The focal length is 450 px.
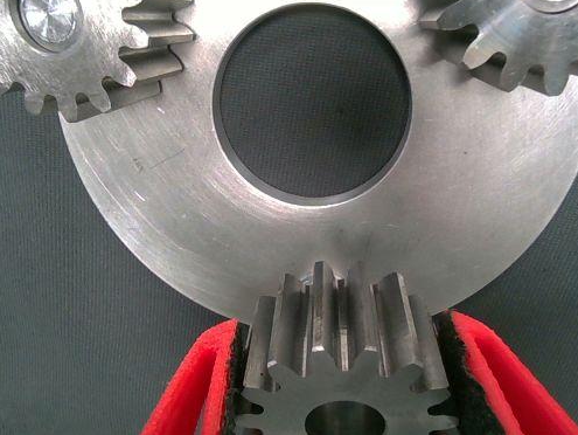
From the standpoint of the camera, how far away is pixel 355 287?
8.8cm

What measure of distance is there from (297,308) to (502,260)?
6.6 cm

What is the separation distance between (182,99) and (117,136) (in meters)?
0.02

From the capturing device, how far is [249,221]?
0.412 ft

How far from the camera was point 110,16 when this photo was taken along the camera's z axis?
82 millimetres

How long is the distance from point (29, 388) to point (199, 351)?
13.1 cm

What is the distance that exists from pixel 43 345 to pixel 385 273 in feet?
0.41

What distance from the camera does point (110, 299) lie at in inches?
5.96

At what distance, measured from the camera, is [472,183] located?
113 mm

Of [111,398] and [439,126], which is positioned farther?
[111,398]

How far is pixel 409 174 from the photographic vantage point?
0.377ft

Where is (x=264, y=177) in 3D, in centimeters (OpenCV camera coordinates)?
(-0.7, -1.1, 12.5)

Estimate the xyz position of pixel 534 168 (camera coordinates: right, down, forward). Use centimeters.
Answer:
(6.1, -1.2, 11.0)

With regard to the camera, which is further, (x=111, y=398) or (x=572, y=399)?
(x=111, y=398)

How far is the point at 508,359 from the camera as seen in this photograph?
74 millimetres

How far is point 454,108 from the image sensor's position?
106 millimetres

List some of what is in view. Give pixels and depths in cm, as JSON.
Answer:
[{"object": "flat silver disc", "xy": [157, 201], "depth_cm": 12.6}]

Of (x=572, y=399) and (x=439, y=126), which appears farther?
(x=572, y=399)
